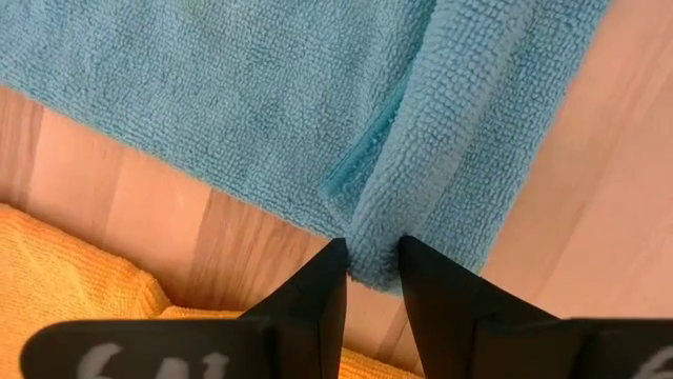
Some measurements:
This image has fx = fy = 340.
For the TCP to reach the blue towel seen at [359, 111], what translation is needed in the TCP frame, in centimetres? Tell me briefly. The fingertips need to go 0.4 cm left, 4.2 cm up and 2.1 cm forward.
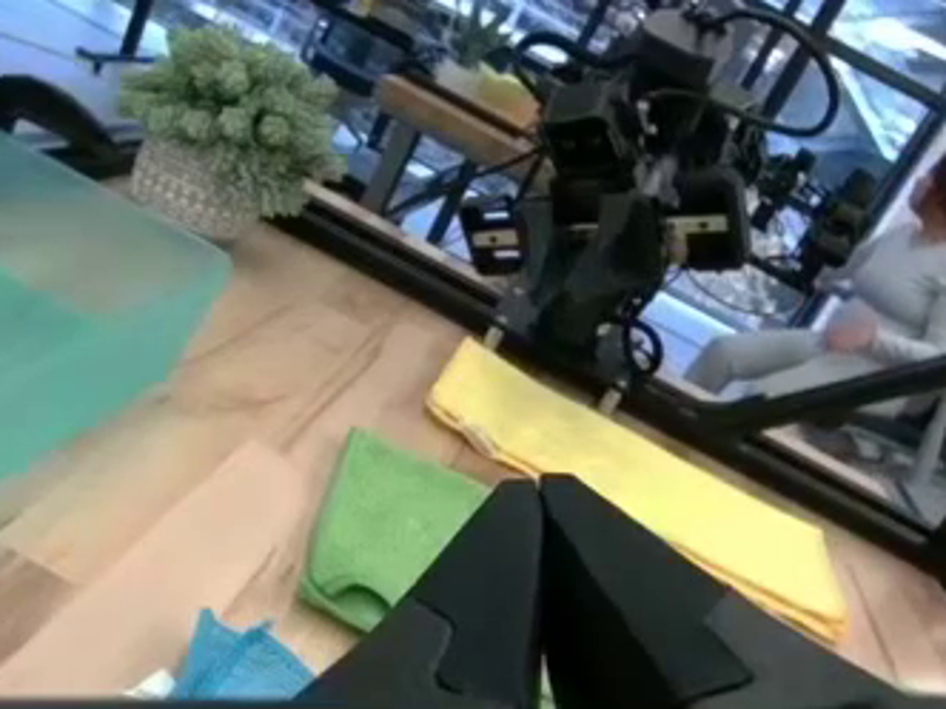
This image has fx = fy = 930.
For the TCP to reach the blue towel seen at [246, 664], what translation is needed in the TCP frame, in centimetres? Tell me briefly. The fingertips need to go 7.4 cm left, 13.7 cm down and 14.4 cm forward.
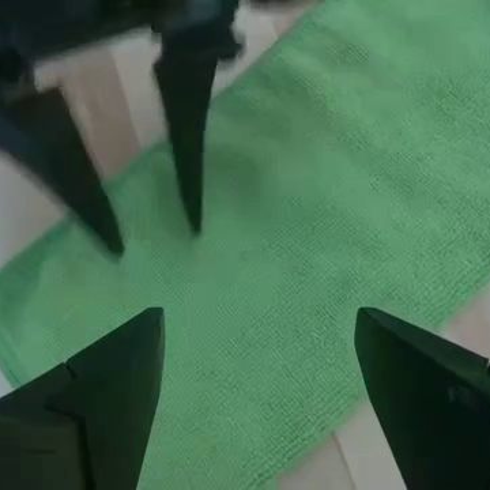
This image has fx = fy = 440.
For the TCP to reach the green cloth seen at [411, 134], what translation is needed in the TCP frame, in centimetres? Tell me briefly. The fingertips need to go 8.0 cm right, 3.3 cm up and 11.6 cm forward.
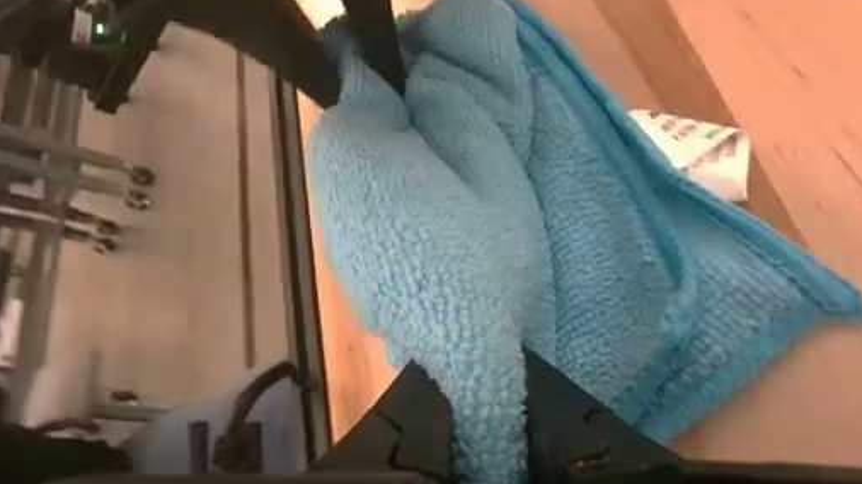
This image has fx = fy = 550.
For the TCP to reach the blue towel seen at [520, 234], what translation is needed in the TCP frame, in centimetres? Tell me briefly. The fingertips need to go 1.0 cm right, 2.5 cm up and 0.1 cm forward.
